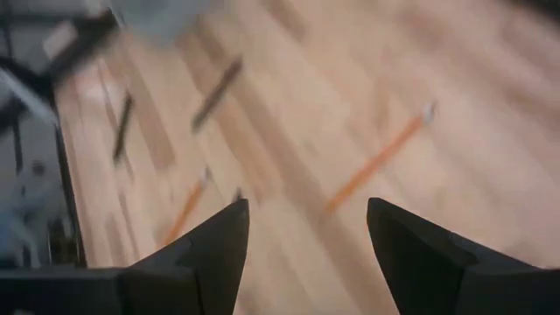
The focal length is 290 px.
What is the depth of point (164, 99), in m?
0.518
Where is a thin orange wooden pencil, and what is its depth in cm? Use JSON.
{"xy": [423, 119], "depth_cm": 34.0}
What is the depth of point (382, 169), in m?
0.341
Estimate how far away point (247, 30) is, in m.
0.491
